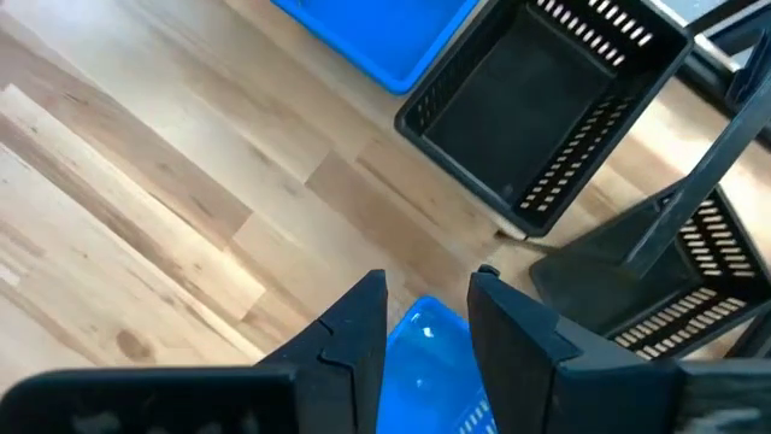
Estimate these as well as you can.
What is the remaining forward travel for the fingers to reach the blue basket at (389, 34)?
Something like 0.253 m.
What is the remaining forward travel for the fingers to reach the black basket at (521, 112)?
Something like 0.209 m.
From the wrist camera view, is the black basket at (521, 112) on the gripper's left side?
no
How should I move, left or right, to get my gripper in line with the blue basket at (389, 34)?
Left, that's it.
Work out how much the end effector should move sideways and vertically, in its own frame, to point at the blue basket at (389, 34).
Aligning the claw with the blue basket at (389, 34) in the end effector's frame takes 0.013 m to the left and 0.084 m up.
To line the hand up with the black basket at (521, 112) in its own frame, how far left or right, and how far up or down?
Move the gripper 0.087 m to the right and 0.027 m up.
